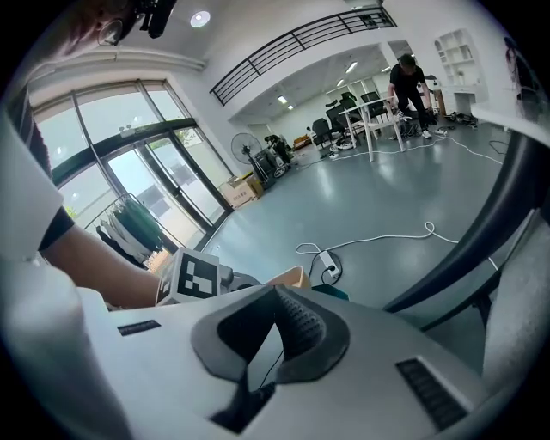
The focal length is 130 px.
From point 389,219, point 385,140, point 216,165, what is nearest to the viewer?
point 389,219

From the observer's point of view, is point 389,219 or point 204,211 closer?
point 389,219

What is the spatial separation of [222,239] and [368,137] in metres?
2.633

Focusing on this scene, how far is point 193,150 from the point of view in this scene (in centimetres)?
254.6

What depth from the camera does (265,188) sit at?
10.212ft

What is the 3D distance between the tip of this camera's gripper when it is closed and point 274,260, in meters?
0.996

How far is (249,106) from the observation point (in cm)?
336.1

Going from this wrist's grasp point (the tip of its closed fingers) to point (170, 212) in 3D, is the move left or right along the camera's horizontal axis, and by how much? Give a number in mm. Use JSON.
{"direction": "left", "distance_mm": 1803}

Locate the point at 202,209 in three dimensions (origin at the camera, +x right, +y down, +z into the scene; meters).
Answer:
(-1.530, -0.256, 2.461)

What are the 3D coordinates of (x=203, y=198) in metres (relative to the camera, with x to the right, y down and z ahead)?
(-1.570, -0.487, 2.545)

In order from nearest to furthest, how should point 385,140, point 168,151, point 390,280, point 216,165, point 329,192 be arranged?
point 390,280 → point 329,192 → point 385,140 → point 168,151 → point 216,165

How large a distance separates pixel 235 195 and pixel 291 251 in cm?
221.2

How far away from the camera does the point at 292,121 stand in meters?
6.966

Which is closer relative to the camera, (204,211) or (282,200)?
(282,200)

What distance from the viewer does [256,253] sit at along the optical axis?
4.174 feet

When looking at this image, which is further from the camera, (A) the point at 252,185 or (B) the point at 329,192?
(A) the point at 252,185

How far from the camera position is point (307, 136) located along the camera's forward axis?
7311 mm

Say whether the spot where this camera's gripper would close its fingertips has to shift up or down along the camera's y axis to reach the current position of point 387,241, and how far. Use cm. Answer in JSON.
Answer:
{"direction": "down", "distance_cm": 6.8}

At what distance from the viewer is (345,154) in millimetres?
2138

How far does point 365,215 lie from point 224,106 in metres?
4.815

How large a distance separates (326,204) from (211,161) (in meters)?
3.088

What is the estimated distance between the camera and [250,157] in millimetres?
2939

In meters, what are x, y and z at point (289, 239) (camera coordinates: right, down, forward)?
(0.117, 0.163, 1.180)

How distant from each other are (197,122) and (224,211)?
8.341 ft

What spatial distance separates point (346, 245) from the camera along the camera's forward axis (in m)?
0.795

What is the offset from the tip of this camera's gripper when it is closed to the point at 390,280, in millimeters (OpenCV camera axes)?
(567, 237, 376)

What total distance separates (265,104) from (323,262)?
581.3 centimetres
